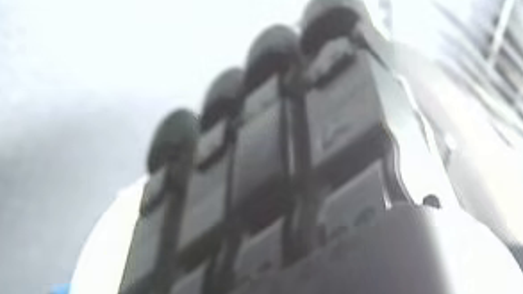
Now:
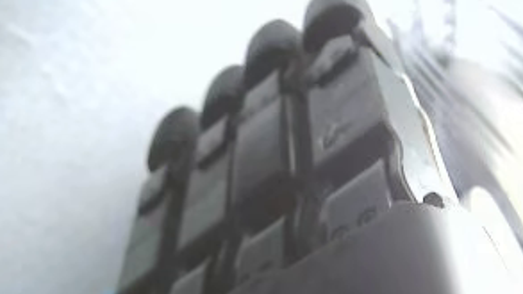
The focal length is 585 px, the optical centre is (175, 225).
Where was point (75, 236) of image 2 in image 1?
[15, 230]
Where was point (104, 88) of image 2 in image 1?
[27, 77]
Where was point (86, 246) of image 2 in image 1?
[28, 241]
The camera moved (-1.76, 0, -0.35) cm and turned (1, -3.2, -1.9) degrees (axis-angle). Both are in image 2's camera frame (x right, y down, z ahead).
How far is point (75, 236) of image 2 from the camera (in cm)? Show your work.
Match in image 1: (15, 230)
Lens distortion: small
With the camera's turn undone = (15, 230) rotated by (-1, 3.2, 1.9) degrees = (49, 235)
Parallax in x = 49 − 75 = -26 px
Pixels from centre = 49 − 175 = -126 px
Depth = (focal length × move right − pixels from centre × move ahead) ÷ parallax = (585 × (-1.76) − (-126) × (-0.35)) ÷ (-26) = (-1029.6 − 44.1) ÷ (-26) = -1073.7 ÷ (-26) = 41.3 cm
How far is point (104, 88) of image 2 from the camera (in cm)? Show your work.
Match in image 1: (27, 77)
Lens distortion: small
With the camera's turn undone = (27, 77) rotated by (-1, 3.2, 1.9) degrees = (67, 85)
Parallax in x = 67 − 104 = -37 px
Pixels from centre = 67 − 175 = -108 px
Depth = (focal length × move right − pixels from centre × move ahead) ÷ parallax = (585 × (-1.76) − (-108) × (-0.35)) ÷ (-37) = (-1029.6 − 37.8) ÷ (-37) = -1067.4 ÷ (-37) = 28.8 cm
